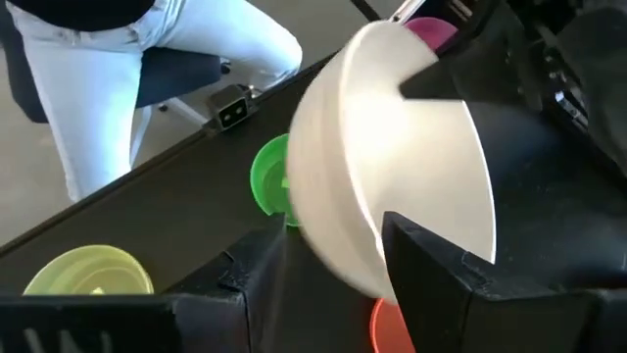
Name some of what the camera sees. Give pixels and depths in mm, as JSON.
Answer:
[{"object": "table", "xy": [147, 216], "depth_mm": 392}]

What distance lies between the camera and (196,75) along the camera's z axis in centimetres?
75.7

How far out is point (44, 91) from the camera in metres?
0.616

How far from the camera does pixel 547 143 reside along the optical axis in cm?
51.5

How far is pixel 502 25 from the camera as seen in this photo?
0.179 m

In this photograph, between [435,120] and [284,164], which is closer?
[435,120]

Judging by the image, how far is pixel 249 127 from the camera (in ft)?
1.481

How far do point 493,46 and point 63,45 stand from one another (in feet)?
2.381

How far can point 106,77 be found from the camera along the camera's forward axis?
627 millimetres

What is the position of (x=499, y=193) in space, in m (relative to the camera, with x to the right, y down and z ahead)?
(0.276, 0.024, 0.472)

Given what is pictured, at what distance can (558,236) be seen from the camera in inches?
18.16

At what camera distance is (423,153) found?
232 millimetres

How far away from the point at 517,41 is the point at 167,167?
0.393 m

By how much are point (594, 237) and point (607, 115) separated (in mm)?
466

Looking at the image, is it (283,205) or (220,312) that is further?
(283,205)

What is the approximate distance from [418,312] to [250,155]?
38.1 cm

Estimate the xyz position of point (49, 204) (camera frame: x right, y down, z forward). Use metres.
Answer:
(-0.864, 0.089, 1.033)

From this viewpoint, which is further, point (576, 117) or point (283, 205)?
point (576, 117)
